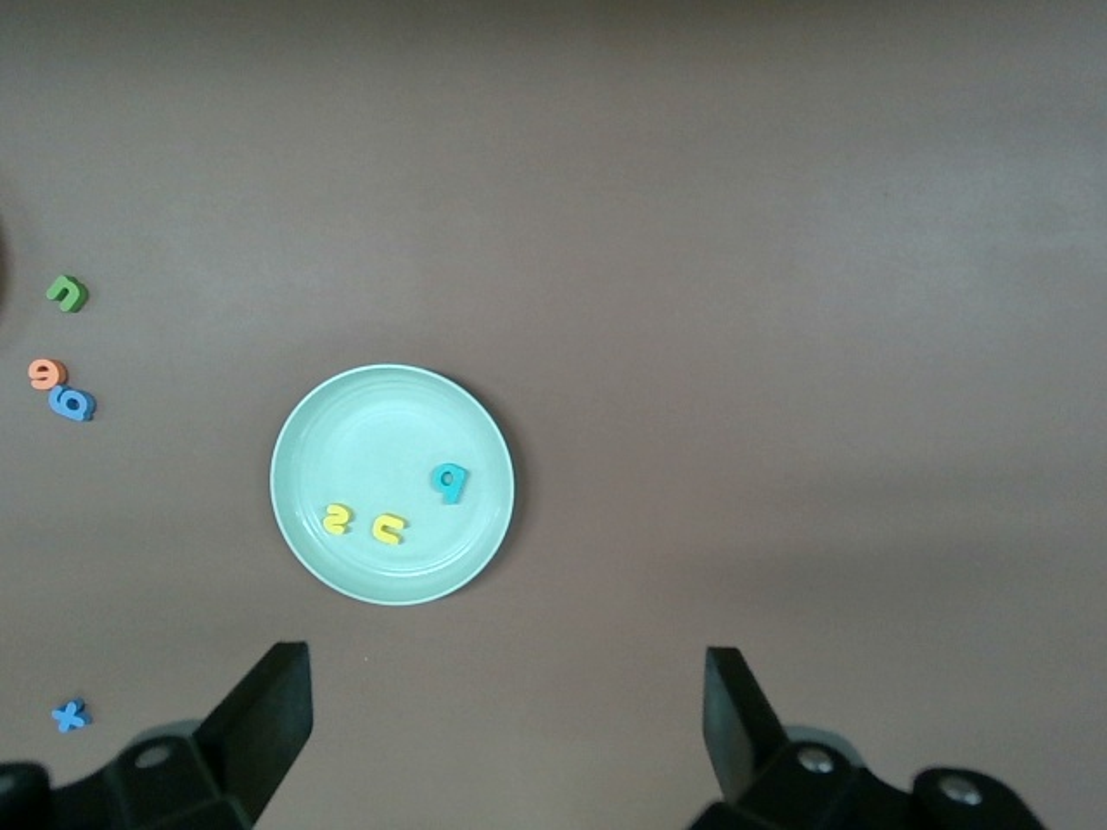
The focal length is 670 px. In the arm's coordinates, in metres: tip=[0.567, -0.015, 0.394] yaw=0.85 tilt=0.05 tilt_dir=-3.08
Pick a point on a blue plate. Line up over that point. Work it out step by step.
Blue plate: at (390, 474)
Spot straight below the gripper: (558, 452)
Error right in the picture ≈ -0.140 m
Error up in the picture ≈ -0.016 m
Picture right, in the arm's axes = (cos(yaw), sin(yaw)) = (cos(0.85), sin(0.85)) = (0.660, 0.751)
Picture up, in the arm's axes = (-sin(yaw), cos(yaw)) = (-0.751, 0.660)
Move = error right × picture right + error up × picture up = -0.140 × (0.660, 0.751) + (-0.016) × (-0.751, 0.660) = (-0.080, -0.116) m
New position = tip + move = (0.567, -0.015) + (-0.080, -0.116) = (0.487, -0.131) m
Length of the move = √((-0.080)² + (-0.116)²) = 0.141 m
Lined up already (within 0.02 m)? 0.141 ≥ 0.02, so no
